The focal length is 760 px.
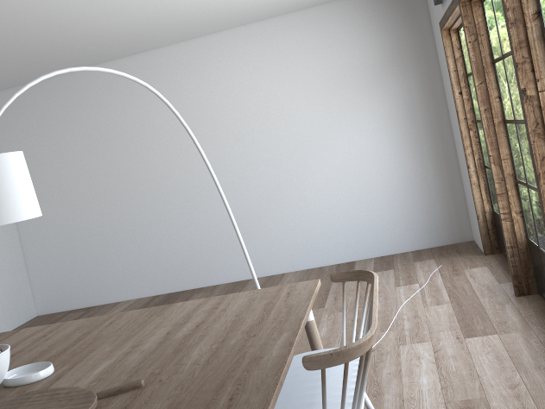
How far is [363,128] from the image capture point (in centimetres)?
854

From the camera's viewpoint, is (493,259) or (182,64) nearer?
(493,259)

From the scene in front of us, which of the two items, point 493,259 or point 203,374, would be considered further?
point 493,259

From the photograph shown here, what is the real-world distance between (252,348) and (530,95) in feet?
6.75

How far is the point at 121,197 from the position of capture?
9008 millimetres

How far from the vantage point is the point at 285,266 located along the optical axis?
8823mm

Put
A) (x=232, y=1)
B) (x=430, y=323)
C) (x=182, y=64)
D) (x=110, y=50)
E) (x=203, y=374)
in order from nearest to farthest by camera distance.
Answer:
(x=203, y=374) < (x=430, y=323) < (x=232, y=1) < (x=110, y=50) < (x=182, y=64)

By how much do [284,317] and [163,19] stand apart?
4641mm

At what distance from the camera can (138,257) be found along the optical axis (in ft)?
29.7

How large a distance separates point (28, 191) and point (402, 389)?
93.6 inches

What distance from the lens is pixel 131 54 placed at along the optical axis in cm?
877

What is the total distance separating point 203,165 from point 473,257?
313 cm

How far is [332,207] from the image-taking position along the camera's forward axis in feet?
28.5

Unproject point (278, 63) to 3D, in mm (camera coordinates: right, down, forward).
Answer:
(54, -1572, 8584)

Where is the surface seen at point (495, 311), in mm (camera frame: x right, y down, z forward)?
(1541, 745, 5551)

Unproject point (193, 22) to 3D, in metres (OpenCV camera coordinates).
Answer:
(-0.80, -1.84, 7.66)

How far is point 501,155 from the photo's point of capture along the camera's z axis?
18.8ft

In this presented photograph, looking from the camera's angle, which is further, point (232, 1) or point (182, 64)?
point (182, 64)

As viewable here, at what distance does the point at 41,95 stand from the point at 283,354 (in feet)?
23.6

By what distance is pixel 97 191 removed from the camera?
904 cm

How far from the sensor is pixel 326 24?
848 cm

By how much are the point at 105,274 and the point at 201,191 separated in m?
1.59

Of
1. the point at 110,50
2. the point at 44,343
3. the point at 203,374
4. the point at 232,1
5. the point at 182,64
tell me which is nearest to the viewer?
the point at 203,374
